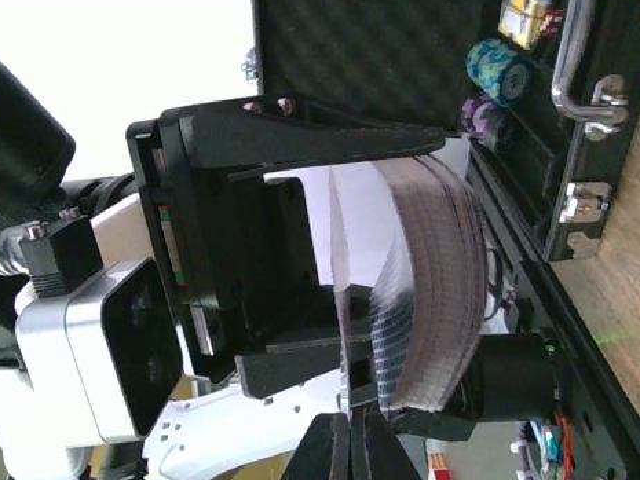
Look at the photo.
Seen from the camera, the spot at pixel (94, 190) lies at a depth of 23.5 cm.
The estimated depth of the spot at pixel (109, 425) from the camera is 14.0 cm.
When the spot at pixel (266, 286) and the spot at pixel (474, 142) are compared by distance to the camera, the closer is the spot at pixel (266, 286).
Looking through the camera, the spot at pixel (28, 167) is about 21.1 cm away.
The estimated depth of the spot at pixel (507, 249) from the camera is 49.3 cm.
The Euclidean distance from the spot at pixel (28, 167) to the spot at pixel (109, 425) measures 12.0 cm.
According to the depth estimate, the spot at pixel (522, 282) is 43.5 cm from the camera.
